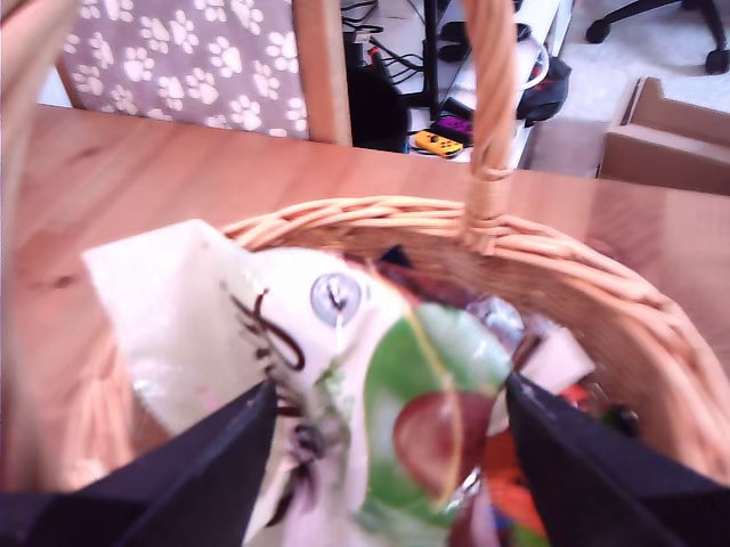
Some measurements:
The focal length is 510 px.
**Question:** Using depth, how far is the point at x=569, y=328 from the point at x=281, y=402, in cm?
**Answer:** Around 12.0 cm, point to point.

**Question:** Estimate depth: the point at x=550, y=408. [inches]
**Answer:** About 4.3 in from the camera.

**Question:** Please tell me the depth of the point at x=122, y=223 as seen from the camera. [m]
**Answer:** The depth is 0.415 m.

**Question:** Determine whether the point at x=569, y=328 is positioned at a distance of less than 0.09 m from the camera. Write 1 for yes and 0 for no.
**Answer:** 0

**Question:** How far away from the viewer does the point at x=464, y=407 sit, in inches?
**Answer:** Somewhere near 4.7 in.

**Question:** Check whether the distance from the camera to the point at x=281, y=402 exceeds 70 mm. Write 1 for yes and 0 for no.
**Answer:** 1

